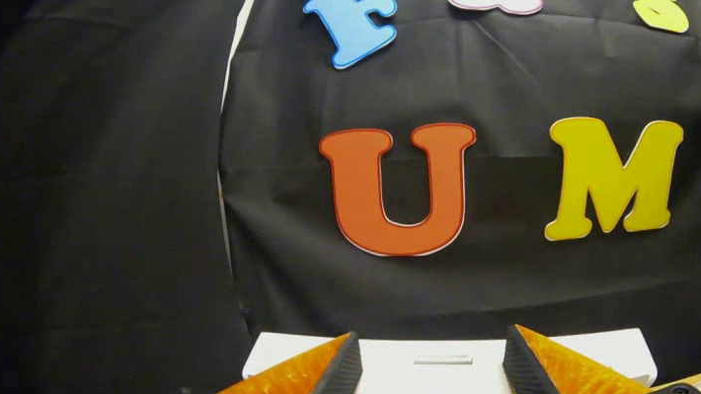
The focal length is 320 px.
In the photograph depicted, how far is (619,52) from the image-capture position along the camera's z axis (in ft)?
1.349

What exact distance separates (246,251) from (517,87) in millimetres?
704

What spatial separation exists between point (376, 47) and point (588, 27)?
1.533 ft

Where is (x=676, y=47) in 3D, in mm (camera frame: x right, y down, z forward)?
(684, -424, 338)

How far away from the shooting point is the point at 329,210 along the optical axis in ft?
2.147

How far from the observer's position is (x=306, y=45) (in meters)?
0.675

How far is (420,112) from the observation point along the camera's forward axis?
22.94 inches

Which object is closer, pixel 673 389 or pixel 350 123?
pixel 673 389

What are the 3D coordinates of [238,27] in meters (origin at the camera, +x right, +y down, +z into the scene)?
(-0.351, -0.519, 0.720)

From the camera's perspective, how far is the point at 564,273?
51.4cm

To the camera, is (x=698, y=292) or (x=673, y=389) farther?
(x=698, y=292)

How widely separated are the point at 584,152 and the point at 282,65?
699mm

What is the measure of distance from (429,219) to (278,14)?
28.30 inches

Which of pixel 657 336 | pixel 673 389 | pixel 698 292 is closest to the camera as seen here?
pixel 673 389

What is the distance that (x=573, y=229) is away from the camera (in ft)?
1.647

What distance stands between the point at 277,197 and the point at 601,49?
782mm

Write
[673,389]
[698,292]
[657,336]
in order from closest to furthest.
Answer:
[673,389] → [698,292] → [657,336]

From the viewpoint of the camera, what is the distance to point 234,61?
72.9cm

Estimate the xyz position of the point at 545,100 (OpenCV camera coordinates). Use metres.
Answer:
(0.355, -0.220, 0.491)

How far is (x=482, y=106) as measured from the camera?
21.22 inches

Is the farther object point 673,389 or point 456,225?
point 456,225

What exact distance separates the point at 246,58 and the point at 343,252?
23.57 inches

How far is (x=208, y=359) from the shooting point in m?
0.583
